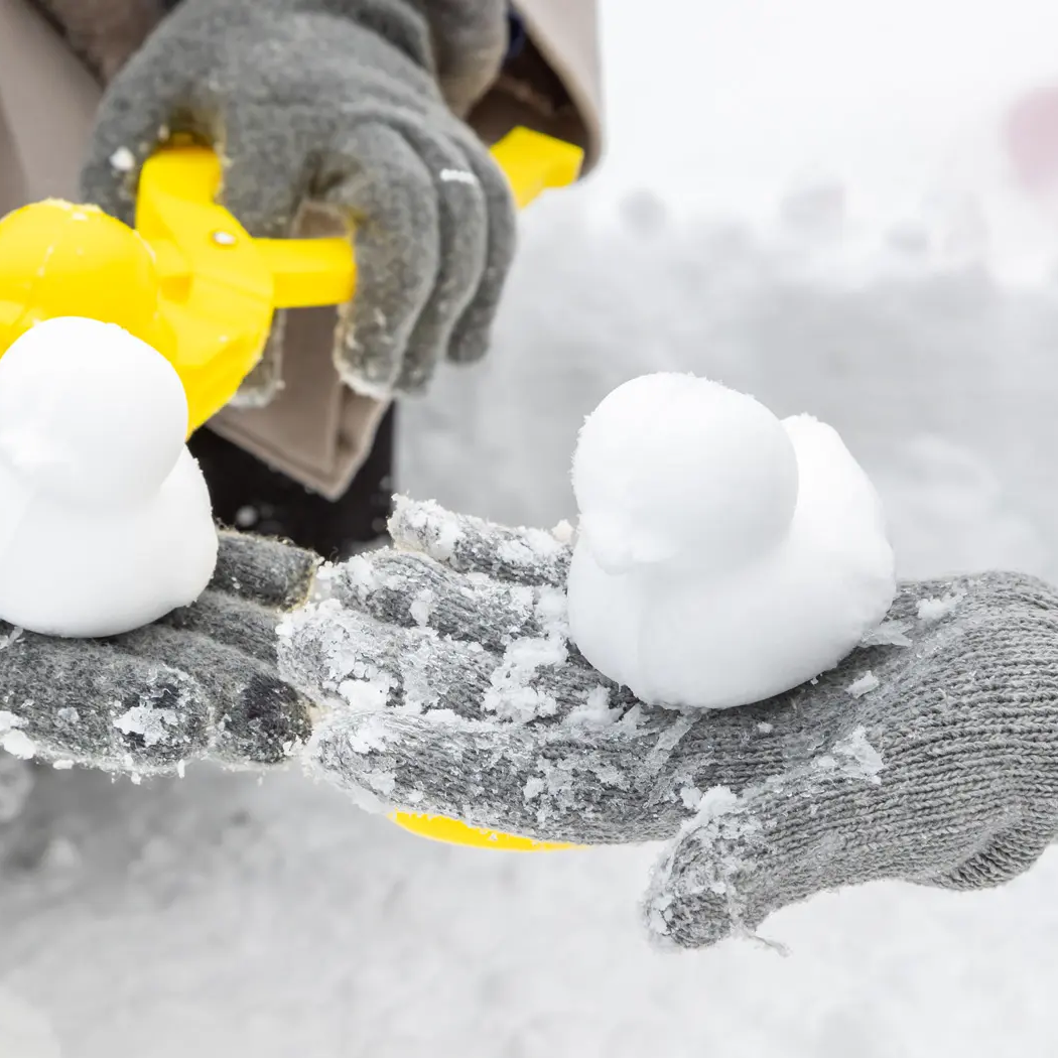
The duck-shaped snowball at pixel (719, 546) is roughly 7.7 centimetres across.
